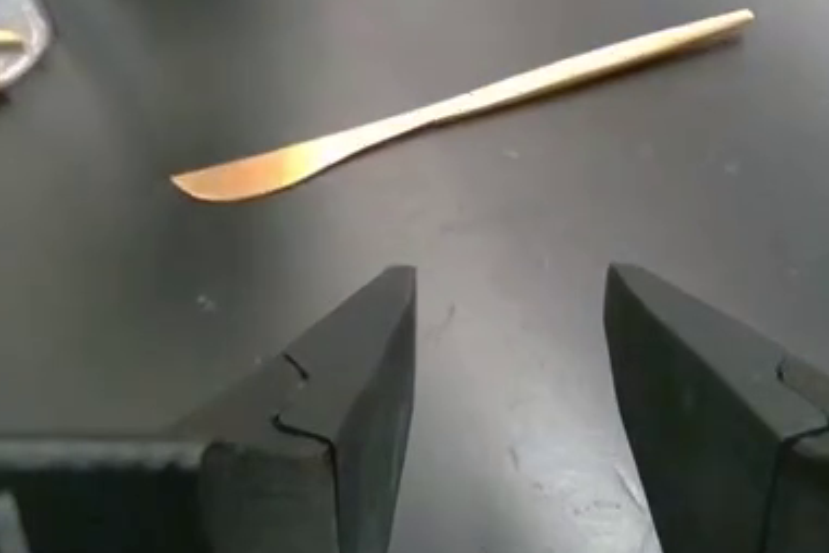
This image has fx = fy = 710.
**Question:** the gold knife less than 340mm from the end effector fingertips
**Answer:** yes

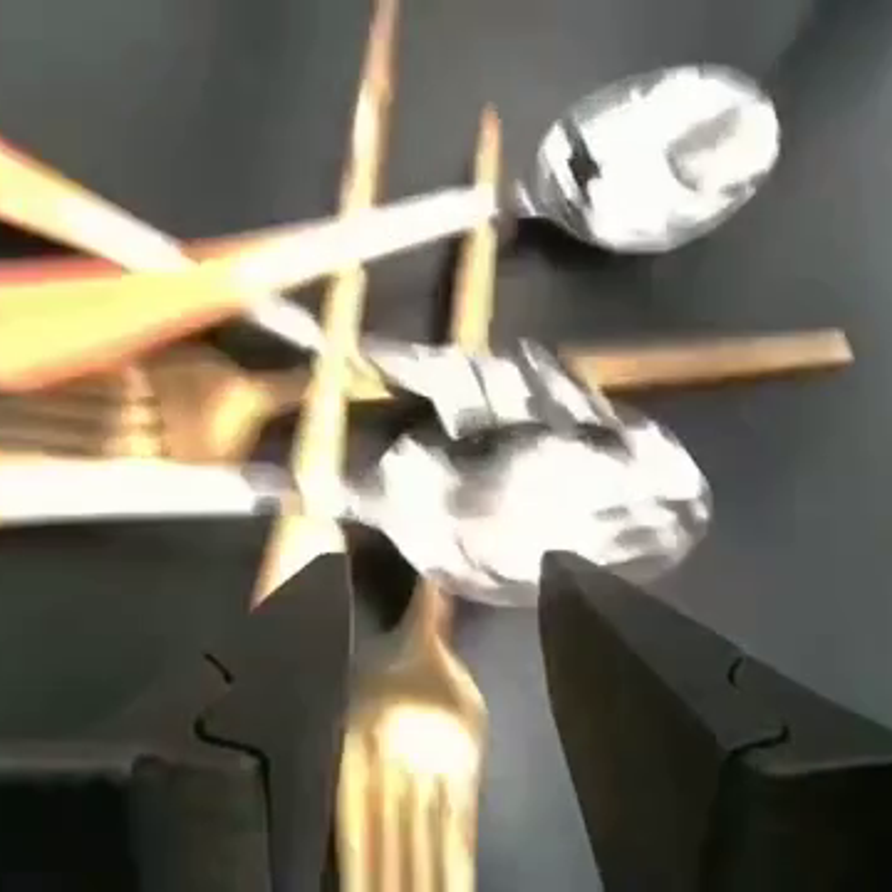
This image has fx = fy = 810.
**Question:** the gold fork near <397, 729> less than 30mm from the end effector fingertips
**Answer:** no

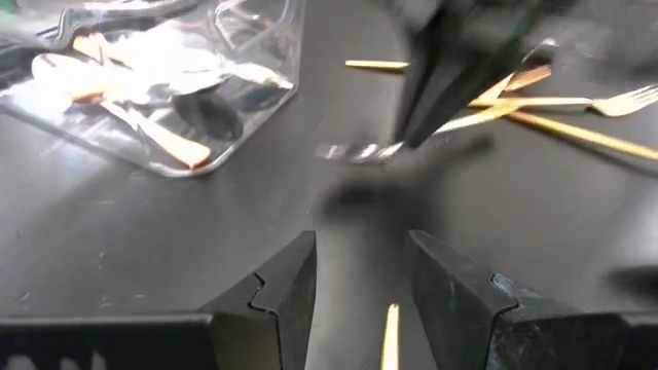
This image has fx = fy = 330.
**Question:** the thin copper stick near <391, 336> less than 160mm from the end effector fingertips
**Answer:** yes

